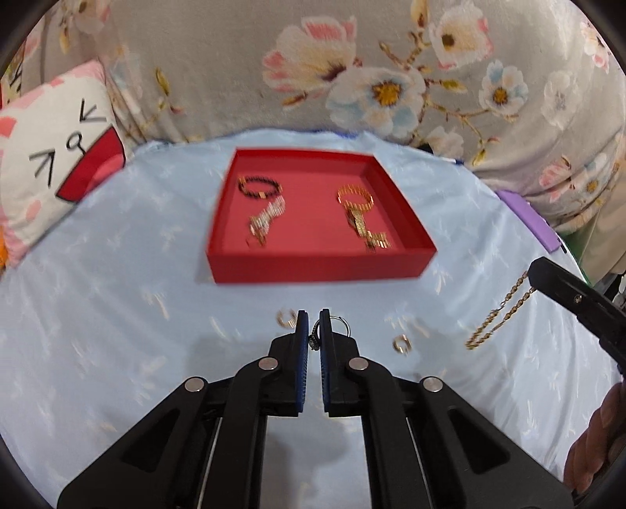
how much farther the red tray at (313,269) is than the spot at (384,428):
18.5 cm
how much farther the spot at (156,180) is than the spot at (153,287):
11.9 cm
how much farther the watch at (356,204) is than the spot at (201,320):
16.0 cm
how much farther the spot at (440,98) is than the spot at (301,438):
26.5 cm
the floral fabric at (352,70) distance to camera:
37.2 cm
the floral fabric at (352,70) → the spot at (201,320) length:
49.4 cm
